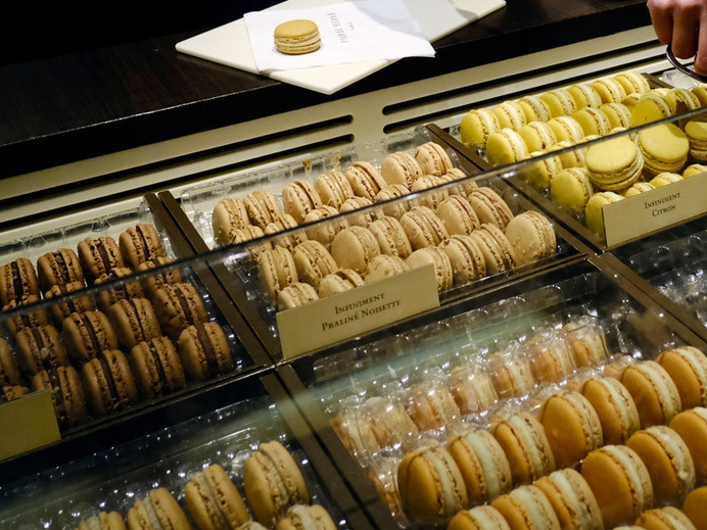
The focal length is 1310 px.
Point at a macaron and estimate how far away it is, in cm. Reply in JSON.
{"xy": [665, 462], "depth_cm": 72.5}
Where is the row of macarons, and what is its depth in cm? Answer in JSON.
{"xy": [405, 250], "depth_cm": 84.4}
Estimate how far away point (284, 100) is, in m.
1.04
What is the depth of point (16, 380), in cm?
73.5
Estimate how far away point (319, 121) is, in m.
1.07
